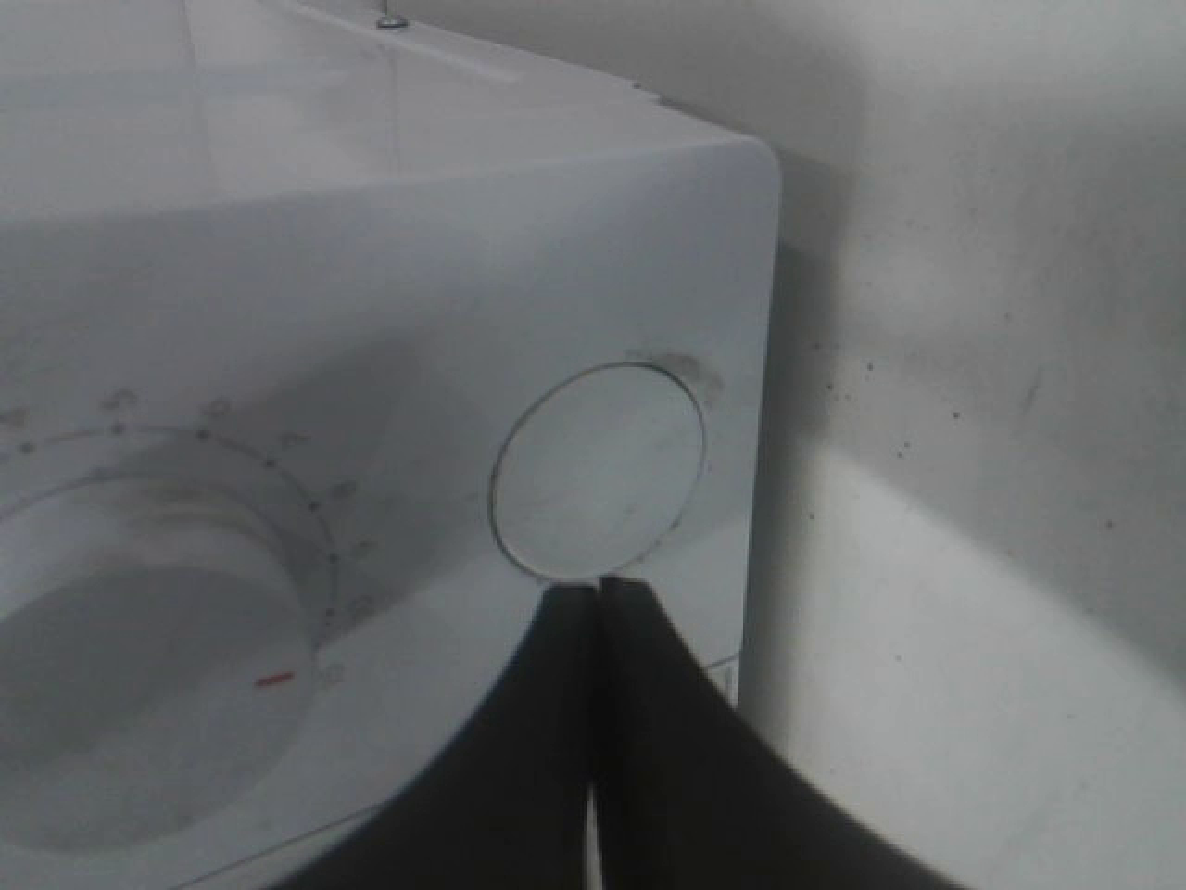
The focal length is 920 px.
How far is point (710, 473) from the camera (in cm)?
14.4
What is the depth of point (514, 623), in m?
0.137
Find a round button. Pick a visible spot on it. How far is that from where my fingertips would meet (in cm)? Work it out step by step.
Where the fingertips would meet: at (594, 649), depth ≈ 12.0 cm
Round button: at (601, 473), depth ≈ 13.3 cm
Ahead = object depth - fingertip depth = 13.3 - 12.0 = 1.3 cm
Right of the fingertips ≈ 0.1 cm
Down from the fingertips ≈ -2.2 cm
Distance = √(ahead² + right² + down²) = √(1.3² + 0.1² + (-2.2)²) = 2.6 cm
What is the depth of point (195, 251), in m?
0.097
